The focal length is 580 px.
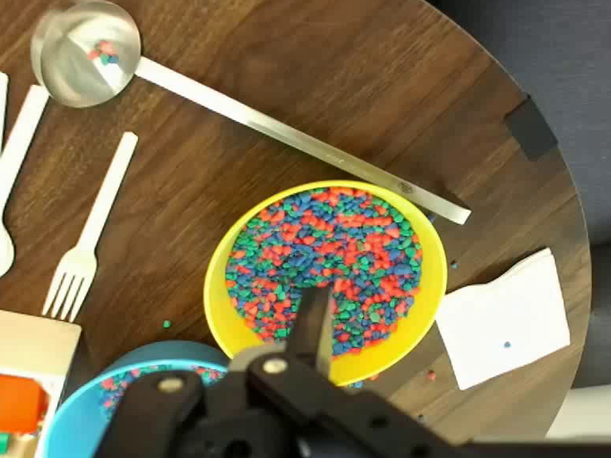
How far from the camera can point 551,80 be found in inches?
43.16

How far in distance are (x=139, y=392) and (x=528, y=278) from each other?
18.45 inches

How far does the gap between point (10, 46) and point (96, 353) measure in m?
0.238

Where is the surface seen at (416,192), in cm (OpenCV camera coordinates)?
(8.4, -2.7, 43.2)

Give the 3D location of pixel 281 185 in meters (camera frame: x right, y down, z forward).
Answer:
(-0.017, -0.033, 0.446)

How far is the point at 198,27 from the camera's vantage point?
1.280ft

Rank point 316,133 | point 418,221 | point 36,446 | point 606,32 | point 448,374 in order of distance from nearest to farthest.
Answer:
point 418,221, point 316,133, point 36,446, point 448,374, point 606,32

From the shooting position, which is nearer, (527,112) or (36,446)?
(527,112)

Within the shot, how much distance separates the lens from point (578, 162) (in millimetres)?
1195

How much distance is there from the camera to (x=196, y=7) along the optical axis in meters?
0.384

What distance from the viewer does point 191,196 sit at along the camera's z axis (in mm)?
442

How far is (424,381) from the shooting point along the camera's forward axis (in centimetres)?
56.4

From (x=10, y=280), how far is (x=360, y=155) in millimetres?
272

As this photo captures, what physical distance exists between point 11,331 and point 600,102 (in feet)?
3.644

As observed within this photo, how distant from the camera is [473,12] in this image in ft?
3.360

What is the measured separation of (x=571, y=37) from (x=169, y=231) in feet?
3.052

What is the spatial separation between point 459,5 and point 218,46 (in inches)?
29.81

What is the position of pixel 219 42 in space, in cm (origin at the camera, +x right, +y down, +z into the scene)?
(-5.5, -12.2, 39.5)

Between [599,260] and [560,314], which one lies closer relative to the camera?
[560,314]

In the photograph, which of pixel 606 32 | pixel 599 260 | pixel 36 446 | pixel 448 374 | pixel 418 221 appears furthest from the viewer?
pixel 599 260

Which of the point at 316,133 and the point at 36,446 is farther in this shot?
the point at 36,446

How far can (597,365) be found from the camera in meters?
1.293

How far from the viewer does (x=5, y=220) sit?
43.3cm
